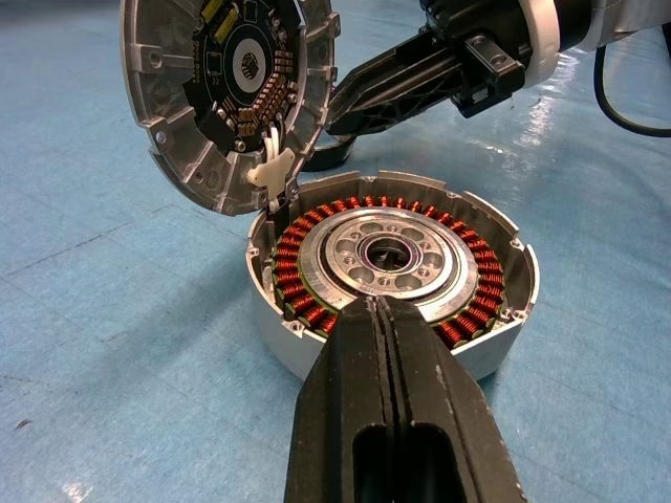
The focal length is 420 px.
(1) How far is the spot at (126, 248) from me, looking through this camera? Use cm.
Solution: 17.5 cm from the camera.
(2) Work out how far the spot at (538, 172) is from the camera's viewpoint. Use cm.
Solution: Depth: 24.9 cm.
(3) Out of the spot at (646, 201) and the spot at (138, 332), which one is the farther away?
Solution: The spot at (646, 201) sits farther back.
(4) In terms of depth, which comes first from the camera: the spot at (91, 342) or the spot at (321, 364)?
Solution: The spot at (321, 364), it seems.
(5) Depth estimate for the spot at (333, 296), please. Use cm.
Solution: 12.5 cm.
